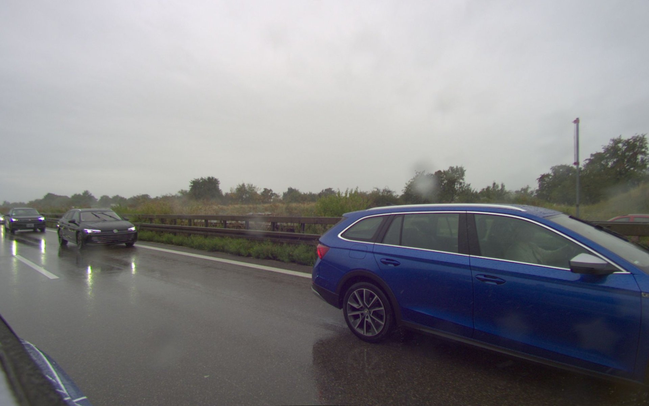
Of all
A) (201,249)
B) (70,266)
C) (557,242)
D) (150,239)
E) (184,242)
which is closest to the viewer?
(557,242)

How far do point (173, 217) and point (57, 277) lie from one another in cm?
744

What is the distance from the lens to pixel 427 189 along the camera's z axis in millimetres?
72579

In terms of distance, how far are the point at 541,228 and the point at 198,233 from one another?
11833mm

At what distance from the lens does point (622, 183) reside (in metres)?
53.0

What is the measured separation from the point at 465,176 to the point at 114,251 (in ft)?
218

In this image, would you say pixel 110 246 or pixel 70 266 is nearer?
pixel 70 266

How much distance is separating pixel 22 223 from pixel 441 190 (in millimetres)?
68012

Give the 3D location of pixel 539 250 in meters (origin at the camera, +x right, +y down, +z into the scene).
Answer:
(1.73, 0.37, 2.66)

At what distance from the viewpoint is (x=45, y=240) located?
56.4ft

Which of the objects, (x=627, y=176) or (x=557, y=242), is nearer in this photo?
(x=557, y=242)

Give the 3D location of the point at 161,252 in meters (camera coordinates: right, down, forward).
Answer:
(-5.36, 1.67, 11.41)

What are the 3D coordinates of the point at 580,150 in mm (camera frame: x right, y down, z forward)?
(4714, -898, 6093)

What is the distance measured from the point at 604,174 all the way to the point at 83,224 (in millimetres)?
64472

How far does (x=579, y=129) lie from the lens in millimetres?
6334

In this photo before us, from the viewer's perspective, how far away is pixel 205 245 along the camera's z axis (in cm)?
1195

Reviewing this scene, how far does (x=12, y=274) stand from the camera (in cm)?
787

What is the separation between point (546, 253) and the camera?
258 centimetres

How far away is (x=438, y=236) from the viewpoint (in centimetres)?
334

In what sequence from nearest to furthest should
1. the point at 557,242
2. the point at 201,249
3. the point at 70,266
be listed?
the point at 557,242, the point at 70,266, the point at 201,249

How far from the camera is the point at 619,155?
184 feet

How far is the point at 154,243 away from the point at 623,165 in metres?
67.9

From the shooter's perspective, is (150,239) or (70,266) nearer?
(70,266)
